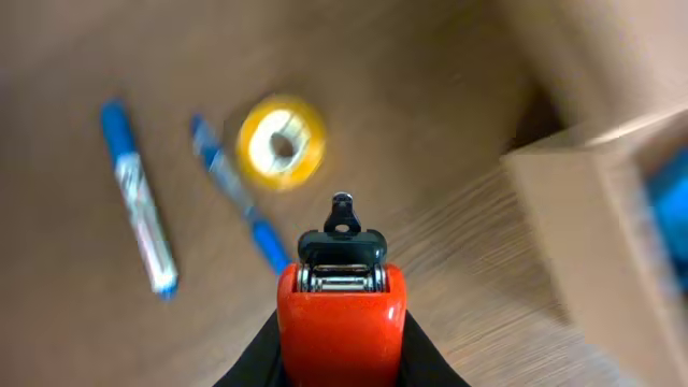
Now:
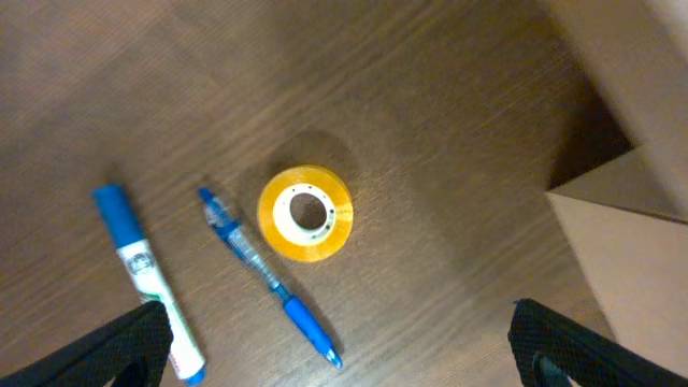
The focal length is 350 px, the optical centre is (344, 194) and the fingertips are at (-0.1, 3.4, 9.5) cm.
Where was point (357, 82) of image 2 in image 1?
[341, 35]
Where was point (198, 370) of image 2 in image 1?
[170, 282]
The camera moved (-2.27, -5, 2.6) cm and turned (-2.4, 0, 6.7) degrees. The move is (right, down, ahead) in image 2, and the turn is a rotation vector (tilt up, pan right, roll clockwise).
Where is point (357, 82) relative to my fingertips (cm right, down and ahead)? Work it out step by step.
Match in image 1: (341, 35)
Lens distortion: small
Without the rotation = (341, 35) rotated by (2.4, 0, -6.7) degrees = (321, 18)
Disparity in y = 18 − 82 = -64 px
Pixels from centre = 18 − 194 = -176 px
Depth = (focal length × move down − pixels from centre × move ahead) / disparity = (350 × (-5) − (-176) × 2.6) / (-64) = (-1750 − (-457.6)) / (-64) = -1292.4 / (-64) = 20.2 cm
Right of the camera = (x − centre x) × depth / focal length = (357 − 344) × 20.2 / 350 = 0.8 cm
Down from the camera = (y − centre y) × depth / focal length = (82 − 194) × 20.2 / 350 = -6.5 cm
From the fingertips = (right, down, depth) − fingertips = (0.8, -6.5, 20.2) − (-0.1, 3.4, 9.5) = (0.9, -9.9, 10.7) cm
Between the fingers? no
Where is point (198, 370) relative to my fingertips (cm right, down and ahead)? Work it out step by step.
Match in image 1: (170, 282)
Lens distortion: small
Without the rotation = (170, 282) rotated by (2.4, 0, -6.7) degrees = (182, 286)
Disparity in y = 286 − 370 = -84 px
Pixels from centre = 286 − 194 = 92 px
Depth = (focal length × move down − pixels from centre × move ahead) / disparity = (350 × (-5) − 92 × 2.6) / (-84) = (-1750 − 239.2) / (-84) = -1989.2 / (-84) = 23.7 cm
Right of the camera = (x − centre x) × depth / focal length = (198 − 344) × 23.7 / 350 = -9.9 cm
Down from the camera = (y − centre y) × depth / focal length = (370 − 194) × 23.7 / 350 = 11.9 cm
From the fingertips = (right, down, depth) − fingertips = (-9.9, 11.9, 23.7) − (-0.1, 3.4, 9.5) = (-9.8, 8.5, 14.2) cm
Between the fingers? no
